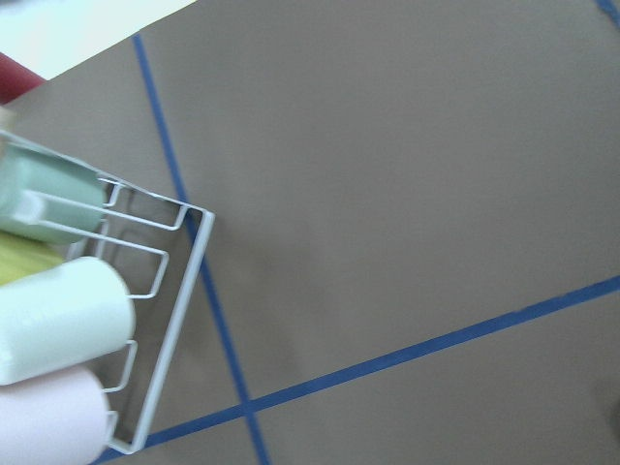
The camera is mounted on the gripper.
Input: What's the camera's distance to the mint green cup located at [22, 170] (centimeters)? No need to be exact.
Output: Close to 29 cm.
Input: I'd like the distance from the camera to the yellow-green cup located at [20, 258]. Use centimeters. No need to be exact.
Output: Maybe 32 cm.
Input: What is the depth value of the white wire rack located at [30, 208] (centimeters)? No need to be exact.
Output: Close to 28 cm.
